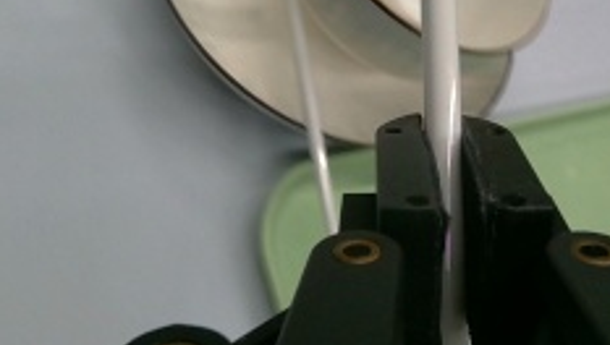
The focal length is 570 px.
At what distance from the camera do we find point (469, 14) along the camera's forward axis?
26.5cm

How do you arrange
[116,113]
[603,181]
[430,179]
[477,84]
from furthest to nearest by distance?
[603,181], [477,84], [116,113], [430,179]

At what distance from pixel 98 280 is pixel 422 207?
0.518 feet

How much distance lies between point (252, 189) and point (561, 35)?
235mm

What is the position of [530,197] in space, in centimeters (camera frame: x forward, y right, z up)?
(7.8, 3.2, -0.4)

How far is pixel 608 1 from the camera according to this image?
378 millimetres

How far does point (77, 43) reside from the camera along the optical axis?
23.0 cm

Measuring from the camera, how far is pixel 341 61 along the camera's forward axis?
265mm

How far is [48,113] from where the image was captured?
0.718 feet

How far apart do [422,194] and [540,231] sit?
0.057ft

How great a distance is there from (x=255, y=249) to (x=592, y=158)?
209mm

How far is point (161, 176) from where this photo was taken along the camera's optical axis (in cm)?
22.5

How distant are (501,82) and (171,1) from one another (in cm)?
15.3

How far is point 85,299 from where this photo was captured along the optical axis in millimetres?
203

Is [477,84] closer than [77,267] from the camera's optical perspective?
No

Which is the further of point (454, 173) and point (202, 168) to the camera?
point (202, 168)

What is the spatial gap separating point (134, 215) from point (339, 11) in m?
0.11

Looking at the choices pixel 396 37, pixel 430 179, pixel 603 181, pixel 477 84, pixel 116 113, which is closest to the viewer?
pixel 430 179

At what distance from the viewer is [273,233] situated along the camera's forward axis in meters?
0.23

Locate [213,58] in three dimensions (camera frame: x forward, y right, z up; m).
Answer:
(0.212, -0.032, 0.042)

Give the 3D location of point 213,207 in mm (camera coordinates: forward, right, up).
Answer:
(228, -34, -14)

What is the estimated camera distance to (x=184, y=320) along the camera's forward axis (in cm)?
21.2

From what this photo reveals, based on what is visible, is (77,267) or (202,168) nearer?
(77,267)
